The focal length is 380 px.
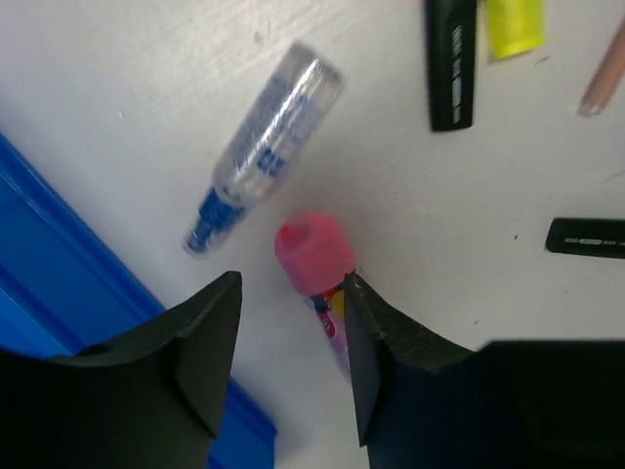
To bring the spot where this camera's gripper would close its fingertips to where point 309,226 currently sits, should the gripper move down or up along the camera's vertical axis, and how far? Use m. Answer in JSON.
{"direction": "up", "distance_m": 0.024}

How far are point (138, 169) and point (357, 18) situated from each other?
152mm

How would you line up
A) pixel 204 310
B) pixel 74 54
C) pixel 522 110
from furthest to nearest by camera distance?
pixel 522 110 > pixel 74 54 > pixel 204 310

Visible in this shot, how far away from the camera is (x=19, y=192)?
0.21 metres

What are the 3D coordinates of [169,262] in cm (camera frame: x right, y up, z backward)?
(-9.0, -1.6, -25.3)

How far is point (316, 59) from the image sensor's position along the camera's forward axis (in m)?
0.21

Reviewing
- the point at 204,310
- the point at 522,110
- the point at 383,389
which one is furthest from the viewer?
the point at 522,110

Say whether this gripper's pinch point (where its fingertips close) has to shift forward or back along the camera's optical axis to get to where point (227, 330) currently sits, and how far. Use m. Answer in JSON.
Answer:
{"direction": "back", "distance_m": 0.024}

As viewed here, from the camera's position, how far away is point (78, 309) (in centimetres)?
19.7

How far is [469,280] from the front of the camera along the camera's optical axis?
270 millimetres

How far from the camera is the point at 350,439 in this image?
32.2 cm

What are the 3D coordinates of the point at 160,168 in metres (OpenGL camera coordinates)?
(-0.087, 0.042, -0.229)

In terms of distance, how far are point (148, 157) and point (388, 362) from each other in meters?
0.20

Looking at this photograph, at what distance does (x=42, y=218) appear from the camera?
212 mm

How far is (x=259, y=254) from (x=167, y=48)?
13.1 cm

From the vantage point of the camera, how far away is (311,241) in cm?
21.3

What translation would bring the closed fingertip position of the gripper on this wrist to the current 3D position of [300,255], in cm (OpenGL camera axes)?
(0.3, 0.7, -6.3)

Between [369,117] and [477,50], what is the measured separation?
6.9cm

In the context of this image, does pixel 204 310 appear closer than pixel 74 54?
Yes

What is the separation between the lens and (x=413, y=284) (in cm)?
26.8

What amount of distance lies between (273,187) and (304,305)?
87 mm

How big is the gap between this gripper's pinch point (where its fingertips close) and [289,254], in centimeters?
6.7

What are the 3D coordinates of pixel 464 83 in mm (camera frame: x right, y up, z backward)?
(87, 85, -209)

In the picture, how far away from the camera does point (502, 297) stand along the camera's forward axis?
10.87 inches

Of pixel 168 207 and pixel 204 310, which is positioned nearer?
pixel 204 310

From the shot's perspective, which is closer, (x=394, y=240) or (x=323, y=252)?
(x=323, y=252)

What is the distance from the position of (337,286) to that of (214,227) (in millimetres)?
78
